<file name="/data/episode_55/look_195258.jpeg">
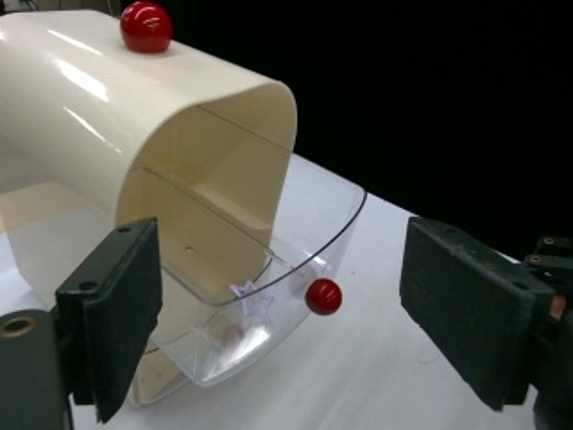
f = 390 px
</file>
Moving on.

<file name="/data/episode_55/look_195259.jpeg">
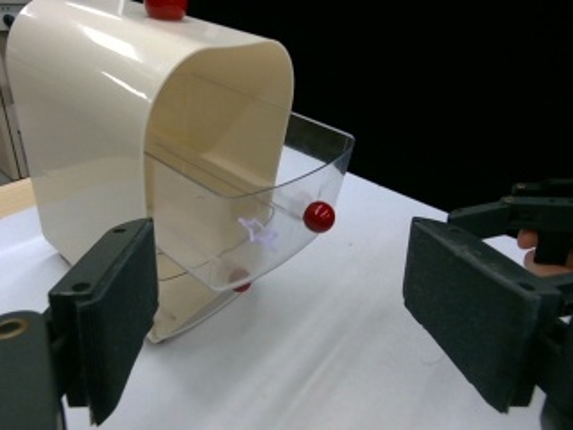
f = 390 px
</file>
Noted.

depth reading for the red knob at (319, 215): 20.8 cm
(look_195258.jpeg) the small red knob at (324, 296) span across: 1.5 cm
